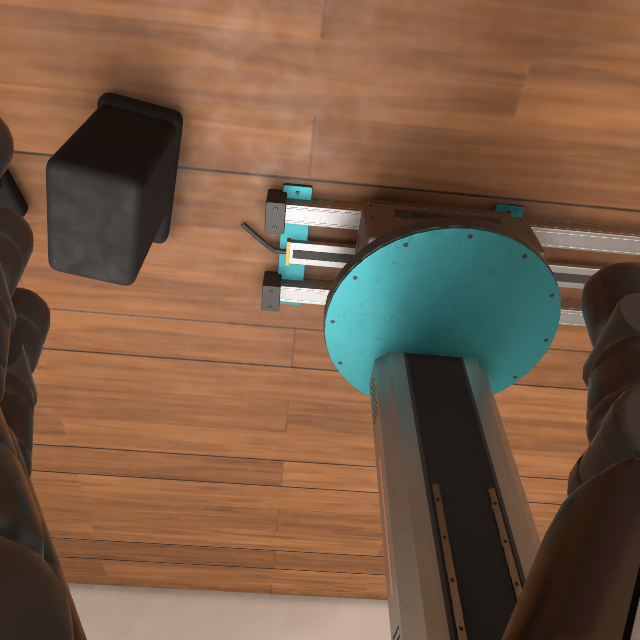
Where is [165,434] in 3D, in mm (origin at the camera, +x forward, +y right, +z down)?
(1619, -446, 330)

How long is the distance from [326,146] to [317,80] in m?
0.123

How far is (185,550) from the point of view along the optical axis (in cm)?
202.0

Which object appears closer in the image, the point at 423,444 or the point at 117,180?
the point at 117,180

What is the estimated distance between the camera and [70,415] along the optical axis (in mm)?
1571

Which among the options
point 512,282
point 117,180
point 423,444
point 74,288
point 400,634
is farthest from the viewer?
point 74,288

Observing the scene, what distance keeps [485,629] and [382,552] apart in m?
1.405

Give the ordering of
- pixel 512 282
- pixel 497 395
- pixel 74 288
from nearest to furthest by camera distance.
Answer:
pixel 512 282
pixel 74 288
pixel 497 395

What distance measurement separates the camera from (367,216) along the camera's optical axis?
3.366ft

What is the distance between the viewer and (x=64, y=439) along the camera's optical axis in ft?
5.369

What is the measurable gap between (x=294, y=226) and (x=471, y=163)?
1.233 feet

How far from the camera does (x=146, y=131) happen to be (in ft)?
3.108

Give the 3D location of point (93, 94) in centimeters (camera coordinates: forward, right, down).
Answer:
(102.4, -41.3, -41.2)

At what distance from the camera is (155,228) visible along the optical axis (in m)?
1.020

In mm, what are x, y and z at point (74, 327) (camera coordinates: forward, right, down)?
(1370, -600, 18)

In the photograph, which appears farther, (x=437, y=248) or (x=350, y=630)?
(x=350, y=630)

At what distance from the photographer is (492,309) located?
1.012m

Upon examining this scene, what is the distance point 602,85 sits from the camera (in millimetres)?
1008

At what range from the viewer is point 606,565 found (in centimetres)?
6.9

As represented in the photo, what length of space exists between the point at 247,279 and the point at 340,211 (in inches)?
11.26

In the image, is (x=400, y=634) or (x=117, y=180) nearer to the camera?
(x=400, y=634)

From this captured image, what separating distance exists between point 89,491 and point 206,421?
53.9cm

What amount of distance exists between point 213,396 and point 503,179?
0.908 m
